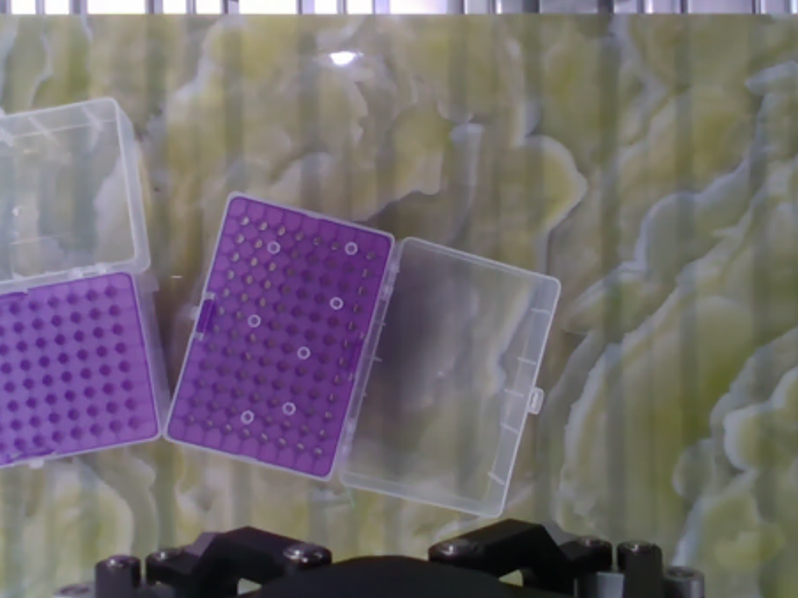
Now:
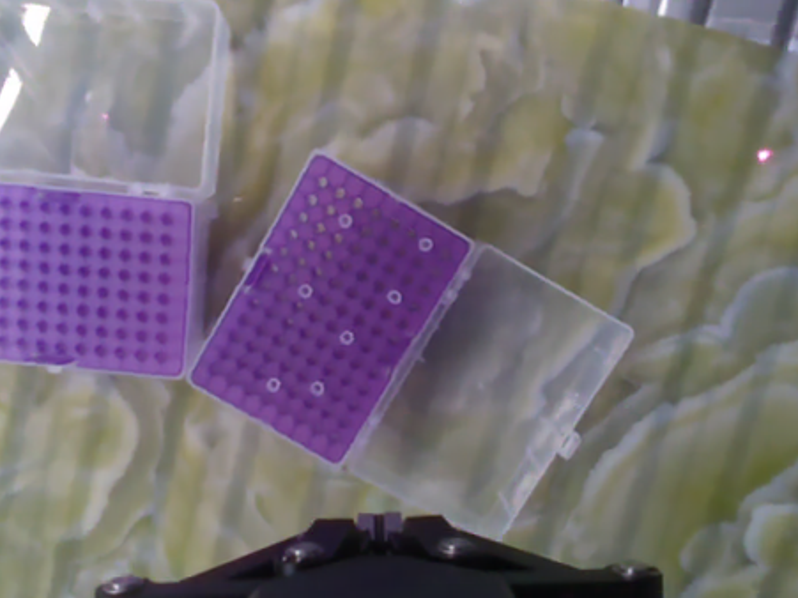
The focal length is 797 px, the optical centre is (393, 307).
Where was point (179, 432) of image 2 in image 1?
[172, 505]
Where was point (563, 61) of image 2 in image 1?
[428, 72]
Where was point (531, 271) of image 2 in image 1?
[454, 251]
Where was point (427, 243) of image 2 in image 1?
[352, 246]
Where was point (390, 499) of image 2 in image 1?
[390, 507]
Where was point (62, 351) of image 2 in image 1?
[40, 443]
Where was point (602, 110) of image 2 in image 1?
[475, 105]
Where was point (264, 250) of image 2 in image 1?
[207, 296]
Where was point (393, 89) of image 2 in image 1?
[289, 134]
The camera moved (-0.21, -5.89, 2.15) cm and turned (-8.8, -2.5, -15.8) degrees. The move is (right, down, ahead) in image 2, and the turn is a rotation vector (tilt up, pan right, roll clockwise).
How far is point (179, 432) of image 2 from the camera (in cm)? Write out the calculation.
Match in image 1: (172, 505)
Lens distortion: small
Without the rotation = (172, 505) rotated by (8.8, 2.5, 15.8) degrees = (185, 319)
Disparity in y = 319 - 432 = -113 px
Pixels from centre = 319 - 307 = 12 px
Depth = (focal length * move down - pixels from centre * move ahead) / disparity = (797 * (-5.89) - 12 * 2.15) / (-113) = (-4694.33 - 25.8) / (-113) = -4720.13 / (-113) = 41.8 cm
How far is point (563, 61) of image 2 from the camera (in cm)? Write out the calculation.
Match in image 1: (428, 72)
Lens distortion: small
Without the rotation = (428, 72) rotated by (8.8, 2.5, 15.8) degrees = (550, -43)
Disparity in y = -43 - 61 = -104 px
Pixels from centre = -43 - 307 = -350 px
Depth = (focal length * move down - pixels from centre * move ahead) / disparity = (797 * (-5.89) - (-350) * 2.15) / (-104) = (-4694.33 - (-752.5)) / (-104) = -3941.83 / (-104) = 37.9 cm
